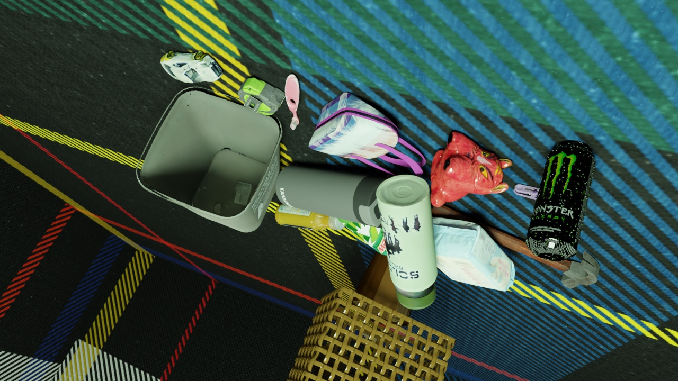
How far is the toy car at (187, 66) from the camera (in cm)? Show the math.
Edge pixels: (162, 66), (221, 67)
Real size across the view ≈ 9.0 cm
Apparent size = sqrt((221 - 162)^2 + (67 - 66)^2) = 59 px
Focal length ≈ 490 px
Distance from the camera = focal length * real size / apparent size = 490 * 9.0 / 59 = 74.7 cm
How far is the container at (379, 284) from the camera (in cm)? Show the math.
Edge pixels: (358, 286), (410, 311)
Real size across the view ≈ 12.6 cm
Apparent size = sqrt((410 - 358)^2 + (311 - 286)^2) = 58 px
Distance from the camera = focal length * real size / apparent size = 490 * 12.6 / 58 = 106.4 cm
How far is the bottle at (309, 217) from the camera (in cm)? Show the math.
Edge pixels: (275, 211), (343, 228)
Real size across the view ≈ 15.9 cm
Apparent size = sqrt((343 - 275)^2 + (228 - 211)^2) = 70 px
Distance from the camera = focal length * real size / apparent size = 490 * 15.9 / 70 = 111.3 cm
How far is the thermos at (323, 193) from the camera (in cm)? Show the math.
Edge pixels: (275, 185), (377, 203)
Real size across the view ≈ 18.0 cm
Apparent size = sqrt((377 - 275)^2 + (203 - 185)^2) = 104 px
Distance from the camera = focal length * real size / apparent size = 490 * 18.0 / 104 = 84.8 cm
